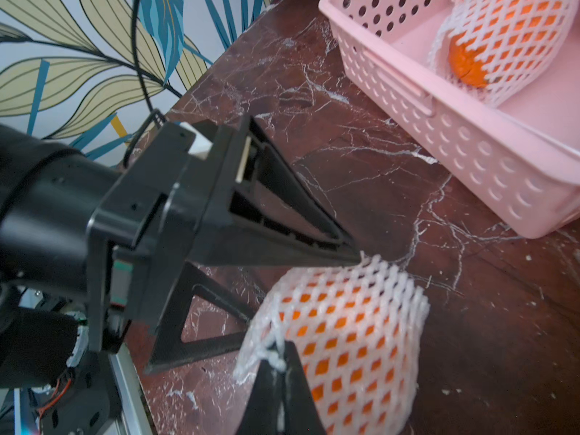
Of the two, pixel column 45, row 344 and pixel column 173, row 262, which is closest to the camera? Use a full sentence.
The nearer to the camera, of pixel column 45, row 344 and pixel column 173, row 262, is pixel column 173, row 262.

How far do you reckon pixel column 473, row 228 is from pixel column 148, row 204? Use a full sentence.
A string stretched from pixel column 473, row 228 to pixel column 148, row 204 would measure 20.5 cm.

Given pixel column 14, row 409 and pixel column 473, row 228, return the one farther from the camera. Use a full sentence.
Between pixel column 14, row 409 and pixel column 473, row 228, the one lying at greater depth is pixel column 14, row 409.

I need the depth offset of pixel column 336, row 106 relative to pixel column 148, row 204, please. Use a full sentence.
How much farther pixel column 336, row 106 is than pixel column 148, row 204 from the camera: 21.0 cm.

From this vantage point, how far off is pixel column 553, row 98? Use a full sentence.
Pixel column 553, row 98 lies at roughly 20.0 cm from the camera.

how far is pixel column 45, row 344 from pixel column 173, row 262 in real life
Use a full sentence.
The segment joining pixel column 173, row 262 and pixel column 45, row 344 has a length of 25.5 cm.

Pixel column 553, row 98 is how far from pixel column 14, row 409? Use a full sentence.
A string stretched from pixel column 14, row 409 to pixel column 553, row 98 would measure 57.6 cm.

